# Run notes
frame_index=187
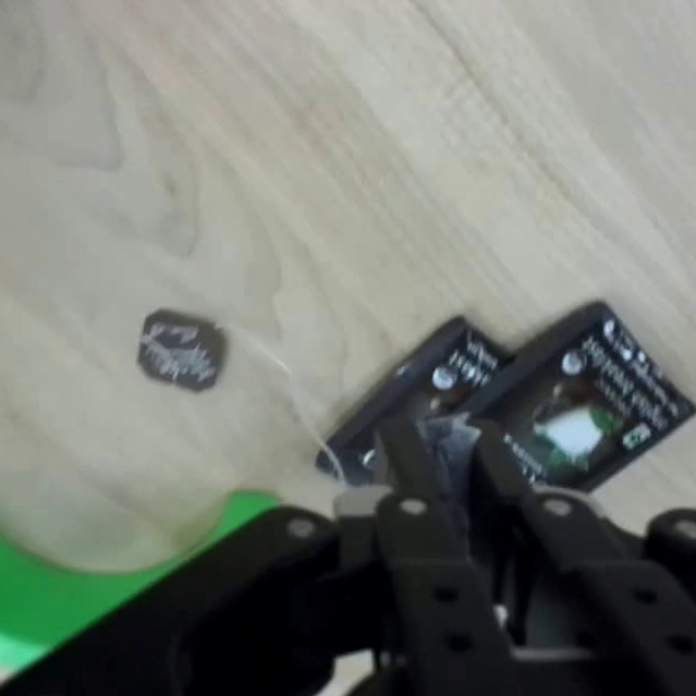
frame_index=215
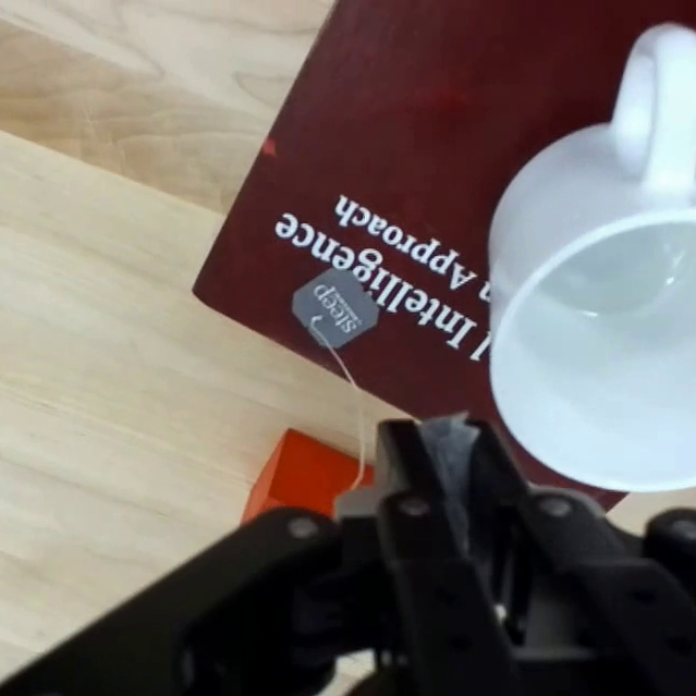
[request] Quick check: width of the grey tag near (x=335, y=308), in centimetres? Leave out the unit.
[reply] 2.6
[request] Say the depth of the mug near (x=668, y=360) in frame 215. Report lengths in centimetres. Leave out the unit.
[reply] 24.3
